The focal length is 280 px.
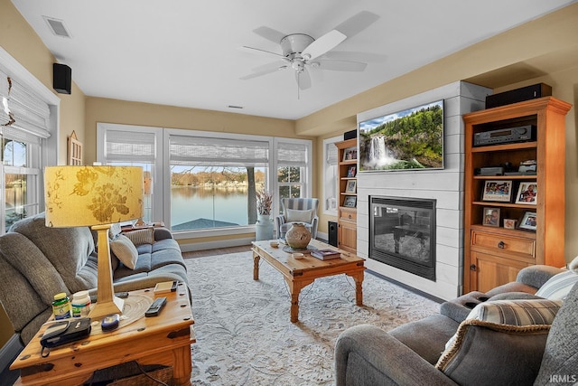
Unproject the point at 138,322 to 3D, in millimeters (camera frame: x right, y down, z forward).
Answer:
(-743, 638, 1361)

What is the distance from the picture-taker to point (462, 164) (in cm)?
289

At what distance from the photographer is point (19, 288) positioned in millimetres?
1489

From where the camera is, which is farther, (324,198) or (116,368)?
(324,198)

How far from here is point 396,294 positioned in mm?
3146

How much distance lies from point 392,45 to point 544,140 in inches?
62.0

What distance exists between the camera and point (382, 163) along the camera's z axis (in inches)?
146

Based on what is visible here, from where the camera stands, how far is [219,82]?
12.3 ft

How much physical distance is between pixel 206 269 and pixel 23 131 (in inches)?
101

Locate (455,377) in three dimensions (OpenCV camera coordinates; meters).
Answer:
(0.55, 0.61, 0.91)

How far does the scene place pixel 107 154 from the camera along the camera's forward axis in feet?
15.1

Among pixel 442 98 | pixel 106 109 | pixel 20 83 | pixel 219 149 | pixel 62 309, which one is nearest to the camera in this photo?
pixel 62 309

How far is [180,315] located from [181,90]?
11.7 feet

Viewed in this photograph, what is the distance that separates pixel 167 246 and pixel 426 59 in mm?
3665

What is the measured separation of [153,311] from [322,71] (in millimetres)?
3050

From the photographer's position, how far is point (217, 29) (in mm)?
2439

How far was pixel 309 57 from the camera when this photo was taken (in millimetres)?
2475

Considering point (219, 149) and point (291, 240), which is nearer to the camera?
point (291, 240)

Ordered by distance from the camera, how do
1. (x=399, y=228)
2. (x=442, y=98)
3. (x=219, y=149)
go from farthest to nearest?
(x=219, y=149) → (x=399, y=228) → (x=442, y=98)

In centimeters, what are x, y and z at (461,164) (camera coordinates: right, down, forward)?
(180, -29, 288)

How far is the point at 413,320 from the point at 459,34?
2.65m

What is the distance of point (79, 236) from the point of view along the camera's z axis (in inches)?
81.1

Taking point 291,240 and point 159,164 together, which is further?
point 159,164
